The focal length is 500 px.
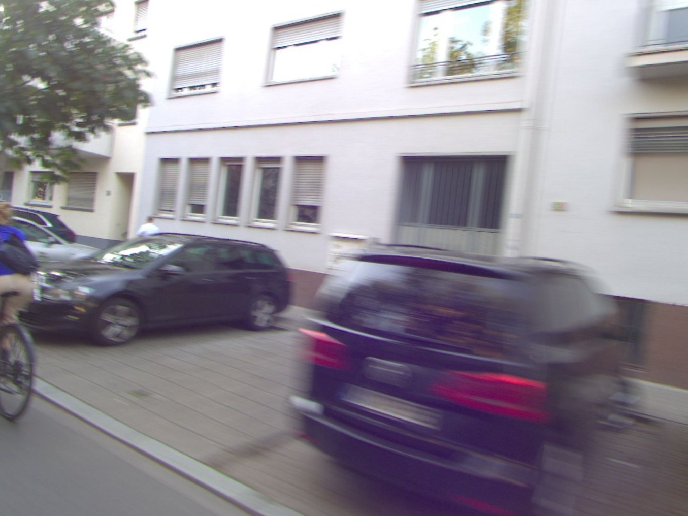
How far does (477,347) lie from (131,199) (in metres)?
16.6

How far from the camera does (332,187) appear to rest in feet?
37.5

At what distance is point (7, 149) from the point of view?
9.53m

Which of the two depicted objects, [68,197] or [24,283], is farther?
[68,197]

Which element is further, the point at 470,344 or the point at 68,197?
the point at 68,197

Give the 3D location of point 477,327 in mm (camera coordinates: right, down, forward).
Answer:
(795, 397, 2942)

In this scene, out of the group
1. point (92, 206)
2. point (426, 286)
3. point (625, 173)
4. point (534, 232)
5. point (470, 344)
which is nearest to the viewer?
point (470, 344)

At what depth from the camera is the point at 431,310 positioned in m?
3.42

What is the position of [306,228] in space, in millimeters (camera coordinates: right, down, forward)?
(-897, -673, 12061)

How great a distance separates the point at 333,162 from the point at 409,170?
5.78ft

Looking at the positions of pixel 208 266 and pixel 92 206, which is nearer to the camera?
pixel 208 266

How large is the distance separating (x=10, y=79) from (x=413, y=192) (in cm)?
775

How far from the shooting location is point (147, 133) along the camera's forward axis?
15.7 m

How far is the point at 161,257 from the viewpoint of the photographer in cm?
869

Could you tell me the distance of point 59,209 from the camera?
18.9 m

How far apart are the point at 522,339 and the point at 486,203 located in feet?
43.1

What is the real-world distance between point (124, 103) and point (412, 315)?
727 cm

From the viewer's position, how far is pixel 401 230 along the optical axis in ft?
34.5

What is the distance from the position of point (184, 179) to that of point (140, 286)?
8.49 metres

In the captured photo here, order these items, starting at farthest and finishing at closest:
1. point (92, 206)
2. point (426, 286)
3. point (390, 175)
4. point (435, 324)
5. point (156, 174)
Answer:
point (92, 206), point (156, 174), point (390, 175), point (426, 286), point (435, 324)

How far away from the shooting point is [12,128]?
24.7ft

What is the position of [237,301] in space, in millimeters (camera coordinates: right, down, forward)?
(-1723, 689, 8175)

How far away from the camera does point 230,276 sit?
8.00 meters
